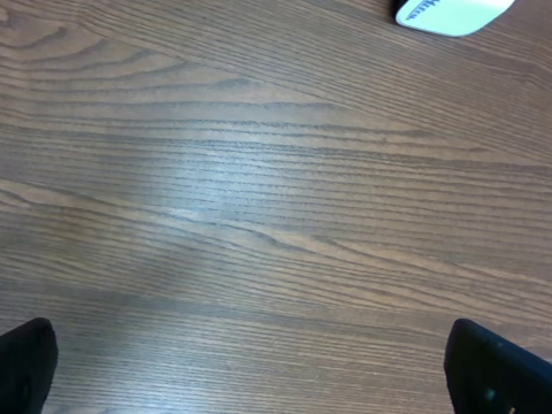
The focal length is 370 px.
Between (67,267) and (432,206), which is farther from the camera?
(432,206)

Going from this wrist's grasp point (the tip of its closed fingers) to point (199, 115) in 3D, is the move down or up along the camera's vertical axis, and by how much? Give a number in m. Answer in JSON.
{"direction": "up", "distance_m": 0.109}

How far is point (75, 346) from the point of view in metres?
0.272

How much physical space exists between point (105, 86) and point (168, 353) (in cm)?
21.7

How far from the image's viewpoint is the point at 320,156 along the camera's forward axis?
33.8cm

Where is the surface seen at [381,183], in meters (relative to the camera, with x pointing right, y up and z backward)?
(0.098, 0.022, -0.359)

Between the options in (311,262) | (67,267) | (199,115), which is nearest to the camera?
(67,267)

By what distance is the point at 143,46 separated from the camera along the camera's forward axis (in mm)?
286

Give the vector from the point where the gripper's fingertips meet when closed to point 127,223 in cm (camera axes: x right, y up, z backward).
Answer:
(-10.8, 2.1, -18.9)

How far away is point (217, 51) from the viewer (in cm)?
30.6

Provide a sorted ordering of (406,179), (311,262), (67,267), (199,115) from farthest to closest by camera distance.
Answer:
(406,179) → (311,262) → (199,115) → (67,267)

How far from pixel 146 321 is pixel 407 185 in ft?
0.873

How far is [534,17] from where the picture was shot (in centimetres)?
41.7

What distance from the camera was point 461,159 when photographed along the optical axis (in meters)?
0.389

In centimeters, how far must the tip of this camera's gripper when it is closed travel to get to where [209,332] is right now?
22.9

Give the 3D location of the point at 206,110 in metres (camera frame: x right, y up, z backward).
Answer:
(-0.058, 0.079, -0.304)

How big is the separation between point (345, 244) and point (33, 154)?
267mm

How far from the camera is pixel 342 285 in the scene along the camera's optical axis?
1.138ft

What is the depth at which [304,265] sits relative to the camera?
33.4cm

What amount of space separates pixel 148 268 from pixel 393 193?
0.763 ft

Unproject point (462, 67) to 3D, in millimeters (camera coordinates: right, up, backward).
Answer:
(186, 140, -388)

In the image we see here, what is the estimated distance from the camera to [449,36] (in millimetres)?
382

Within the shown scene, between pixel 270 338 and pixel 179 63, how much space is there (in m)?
0.243

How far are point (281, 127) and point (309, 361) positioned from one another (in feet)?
0.688

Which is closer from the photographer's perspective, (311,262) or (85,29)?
(85,29)

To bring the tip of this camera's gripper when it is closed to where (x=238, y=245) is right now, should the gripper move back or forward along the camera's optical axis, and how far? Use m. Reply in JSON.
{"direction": "forward", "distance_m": 0.219}
